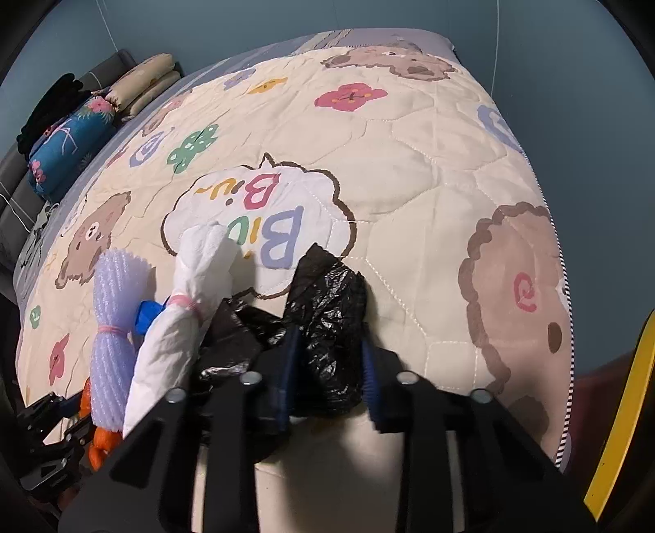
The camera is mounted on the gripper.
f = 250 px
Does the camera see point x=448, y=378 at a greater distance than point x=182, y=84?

no

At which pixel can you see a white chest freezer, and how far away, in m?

This photo doesn't show any white chest freezer.

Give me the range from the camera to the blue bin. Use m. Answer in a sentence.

I can't spot any blue bin.

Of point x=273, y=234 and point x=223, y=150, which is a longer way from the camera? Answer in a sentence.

In terms of distance to the camera, between point x=273, y=234 and point x=223, y=150 the larger belongs to point x=223, y=150.

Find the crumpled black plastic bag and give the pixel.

x=328, y=327

